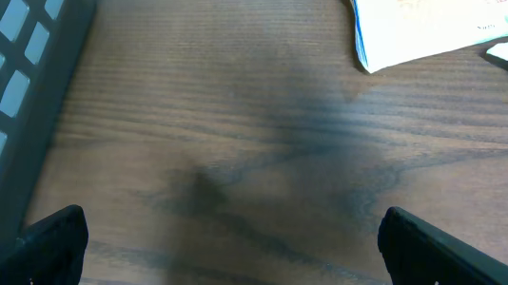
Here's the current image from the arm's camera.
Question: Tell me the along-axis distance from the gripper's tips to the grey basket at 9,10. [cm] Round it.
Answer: 10 centimetres

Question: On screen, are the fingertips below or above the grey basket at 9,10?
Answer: below

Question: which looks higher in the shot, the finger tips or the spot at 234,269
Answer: the finger tips

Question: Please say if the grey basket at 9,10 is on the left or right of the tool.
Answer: left

